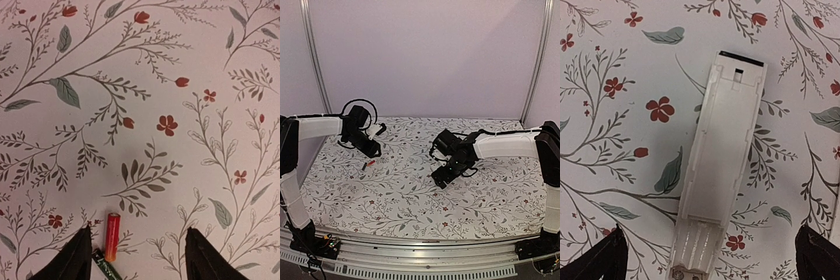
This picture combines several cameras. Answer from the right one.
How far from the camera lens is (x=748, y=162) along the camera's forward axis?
0.406ft

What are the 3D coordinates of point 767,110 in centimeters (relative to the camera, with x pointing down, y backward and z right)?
(-1.9, -12.2, 4.4)

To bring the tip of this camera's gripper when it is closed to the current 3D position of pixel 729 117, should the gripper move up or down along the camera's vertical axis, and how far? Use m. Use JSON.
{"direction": "up", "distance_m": 0.063}

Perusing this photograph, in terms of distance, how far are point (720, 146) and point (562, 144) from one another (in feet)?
0.360

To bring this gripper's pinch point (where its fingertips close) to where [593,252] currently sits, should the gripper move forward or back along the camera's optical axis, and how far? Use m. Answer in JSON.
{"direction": "back", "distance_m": 0.025}

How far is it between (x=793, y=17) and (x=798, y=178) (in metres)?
0.120

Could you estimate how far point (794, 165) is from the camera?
0.125m

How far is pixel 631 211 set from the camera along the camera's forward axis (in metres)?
0.122

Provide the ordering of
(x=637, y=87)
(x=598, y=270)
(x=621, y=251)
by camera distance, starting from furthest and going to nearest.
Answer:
(x=637, y=87) → (x=621, y=251) → (x=598, y=270)

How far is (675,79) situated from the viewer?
0.390 feet

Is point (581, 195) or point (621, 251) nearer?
point (621, 251)

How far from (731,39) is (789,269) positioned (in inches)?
7.24

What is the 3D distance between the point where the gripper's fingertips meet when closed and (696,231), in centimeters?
1.5

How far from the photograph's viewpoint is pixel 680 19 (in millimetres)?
117

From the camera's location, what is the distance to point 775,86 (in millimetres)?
122

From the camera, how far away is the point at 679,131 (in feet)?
0.396

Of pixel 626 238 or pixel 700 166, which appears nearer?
pixel 700 166

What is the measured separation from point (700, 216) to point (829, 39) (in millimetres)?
160

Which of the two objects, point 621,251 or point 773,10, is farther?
point 773,10

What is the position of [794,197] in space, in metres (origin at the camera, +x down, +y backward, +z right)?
(0.041, -0.126, 0.067)

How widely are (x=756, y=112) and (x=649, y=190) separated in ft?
0.264

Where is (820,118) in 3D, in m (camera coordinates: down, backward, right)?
(-0.016, -0.124, 0.086)

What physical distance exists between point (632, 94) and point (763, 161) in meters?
0.094

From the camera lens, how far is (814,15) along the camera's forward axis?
120 mm

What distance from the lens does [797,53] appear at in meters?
0.121

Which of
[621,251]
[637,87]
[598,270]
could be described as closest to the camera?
[598,270]

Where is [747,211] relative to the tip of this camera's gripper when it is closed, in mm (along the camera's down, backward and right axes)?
(-3, -32, 27)
